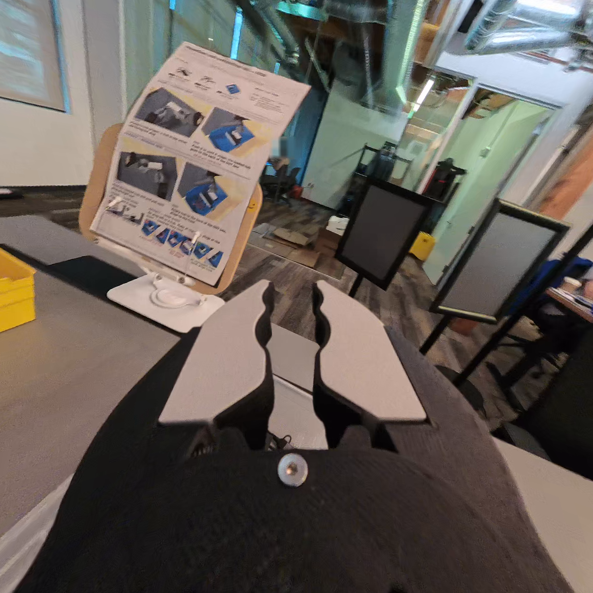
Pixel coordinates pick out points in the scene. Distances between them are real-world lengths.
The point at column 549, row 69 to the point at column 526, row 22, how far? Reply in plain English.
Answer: As the crow flies, the point at column 549, row 69 to the point at column 526, row 22 is 0.8 meters.
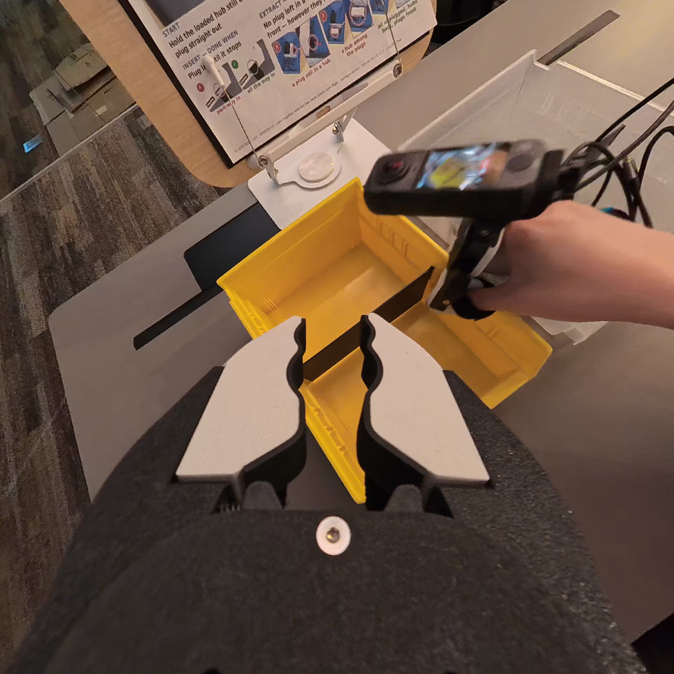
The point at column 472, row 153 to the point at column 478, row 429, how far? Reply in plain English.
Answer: As the crow flies, the point at column 472, row 153 to the point at column 478, row 429 is 0.2 meters.
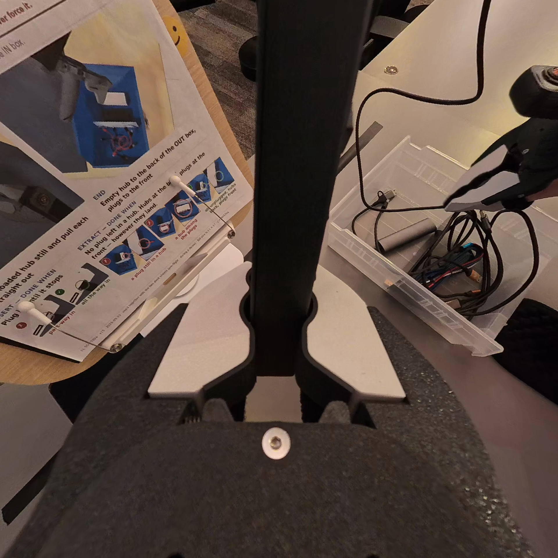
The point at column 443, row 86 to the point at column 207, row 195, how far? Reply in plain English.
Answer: As the crow flies, the point at column 443, row 86 to the point at column 207, row 195 is 0.7 meters.
